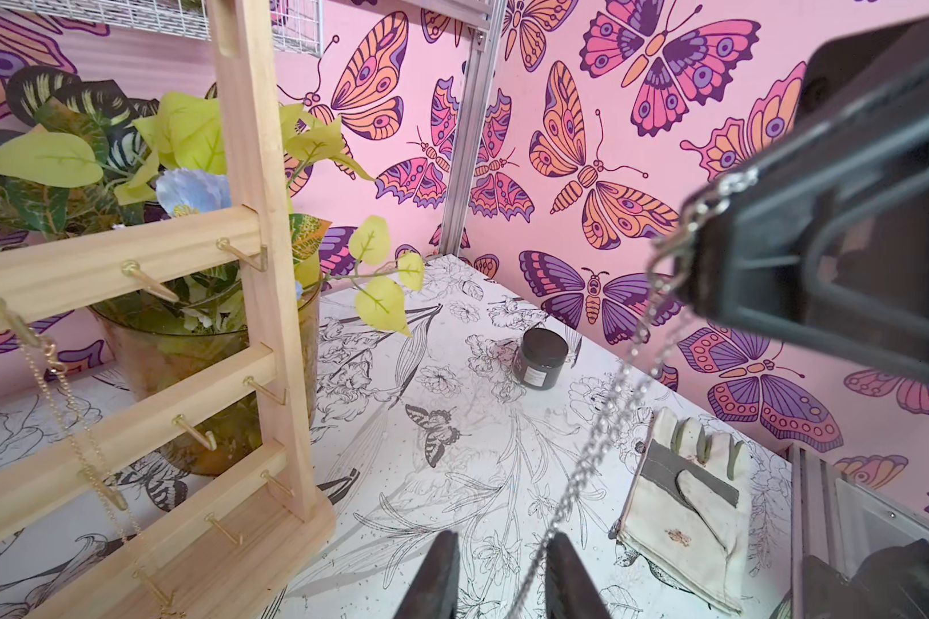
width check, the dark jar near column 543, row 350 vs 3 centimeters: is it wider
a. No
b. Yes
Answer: b. Yes
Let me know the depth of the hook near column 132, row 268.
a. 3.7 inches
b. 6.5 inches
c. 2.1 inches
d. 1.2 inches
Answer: b. 6.5 inches
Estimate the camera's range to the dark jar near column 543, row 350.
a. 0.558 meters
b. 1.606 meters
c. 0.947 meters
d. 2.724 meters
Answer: a. 0.558 meters
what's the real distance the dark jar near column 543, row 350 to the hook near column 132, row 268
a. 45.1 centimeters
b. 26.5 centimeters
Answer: a. 45.1 centimeters
